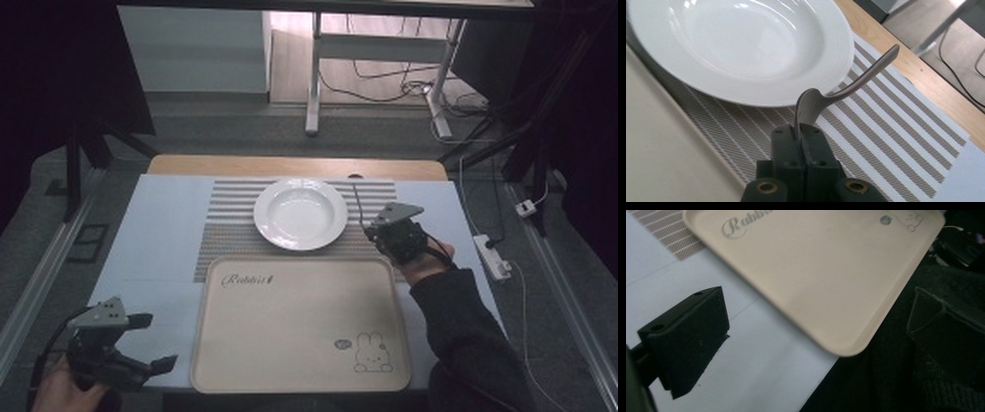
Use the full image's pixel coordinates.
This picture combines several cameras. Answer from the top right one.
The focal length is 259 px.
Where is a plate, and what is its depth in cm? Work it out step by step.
Position in the image: (739, 38)
Edge pixels: (644, 48), (853, 48)
Apparent size = 853 - 644 = 209 px
Actual size ≈ 18.6 cm
Distance from the camera = focal length · actual size / apparent size = 259 · 18.6 / 209 = 23.0 cm
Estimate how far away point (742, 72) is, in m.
0.231
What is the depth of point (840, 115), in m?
0.254
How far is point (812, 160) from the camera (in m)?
0.083
